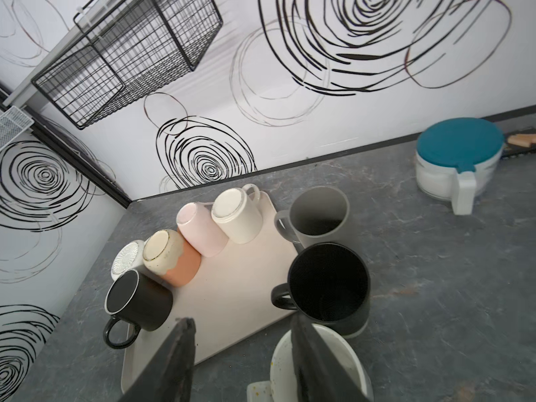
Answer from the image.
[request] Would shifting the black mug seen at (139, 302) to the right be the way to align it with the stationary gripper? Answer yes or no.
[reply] Yes.
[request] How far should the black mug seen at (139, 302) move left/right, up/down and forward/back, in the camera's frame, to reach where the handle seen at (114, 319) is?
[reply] Left 4 cm, then down 3 cm, then back 0 cm.
